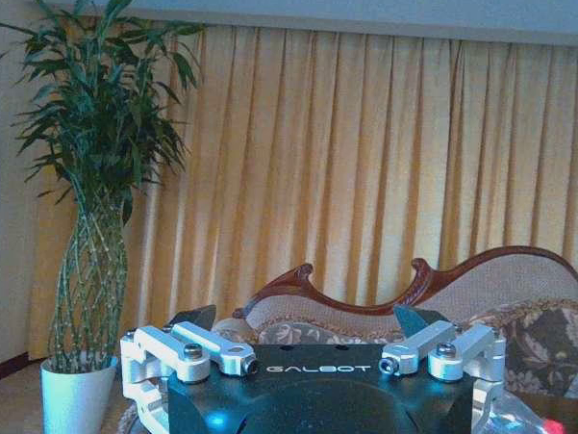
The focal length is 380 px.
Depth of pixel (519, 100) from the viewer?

Somewhere near 241.8 centimeters.

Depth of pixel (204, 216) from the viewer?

Somewhere near 246.4 centimeters.

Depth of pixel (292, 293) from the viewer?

Somewhere near 185.8 centimeters.

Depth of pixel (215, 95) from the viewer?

Somewhere near 248.4 centimeters.

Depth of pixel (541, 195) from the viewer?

Somewhere near 239.0 centimeters.

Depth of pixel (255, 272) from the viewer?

Somewhere near 243.4 centimeters.

